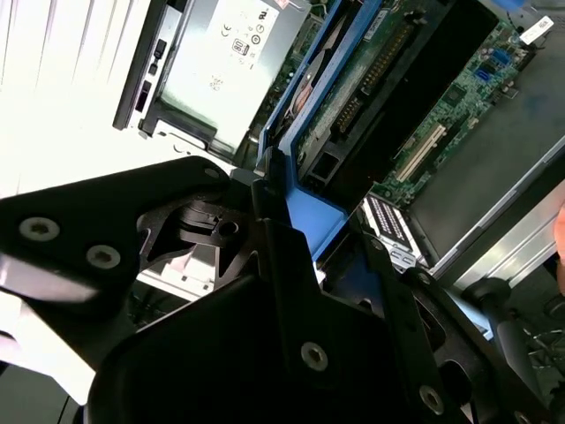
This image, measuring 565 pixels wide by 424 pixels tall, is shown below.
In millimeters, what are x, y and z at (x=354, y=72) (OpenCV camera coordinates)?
(27, -51, 129)

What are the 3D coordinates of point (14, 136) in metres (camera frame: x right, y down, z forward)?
(-0.364, -0.101, 0.471)

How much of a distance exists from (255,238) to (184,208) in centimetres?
2.3

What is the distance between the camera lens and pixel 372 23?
0.13 meters

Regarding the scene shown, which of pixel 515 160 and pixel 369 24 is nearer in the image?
pixel 369 24

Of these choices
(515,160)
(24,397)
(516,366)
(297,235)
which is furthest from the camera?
(24,397)

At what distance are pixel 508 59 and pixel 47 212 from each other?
0.47 metres

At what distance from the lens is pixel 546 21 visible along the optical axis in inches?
12.76

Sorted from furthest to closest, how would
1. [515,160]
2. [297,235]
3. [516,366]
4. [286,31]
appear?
[516,366]
[515,160]
[286,31]
[297,235]

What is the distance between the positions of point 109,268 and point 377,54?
0.345 feet

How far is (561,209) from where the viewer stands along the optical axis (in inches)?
19.38

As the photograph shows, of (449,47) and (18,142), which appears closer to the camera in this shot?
(449,47)

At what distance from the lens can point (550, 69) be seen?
0.36m

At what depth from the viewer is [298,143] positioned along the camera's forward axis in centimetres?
15.5

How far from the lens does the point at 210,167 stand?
111 millimetres

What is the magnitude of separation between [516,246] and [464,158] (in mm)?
230

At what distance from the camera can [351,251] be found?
5.08 inches

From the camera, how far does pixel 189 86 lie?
0.28 m

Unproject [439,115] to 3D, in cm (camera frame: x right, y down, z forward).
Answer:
(19.5, -11.7, 42.8)

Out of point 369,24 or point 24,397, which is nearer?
point 369,24

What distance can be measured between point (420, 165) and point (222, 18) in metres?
0.31

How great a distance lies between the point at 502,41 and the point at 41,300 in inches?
18.84

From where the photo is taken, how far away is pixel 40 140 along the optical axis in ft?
1.55
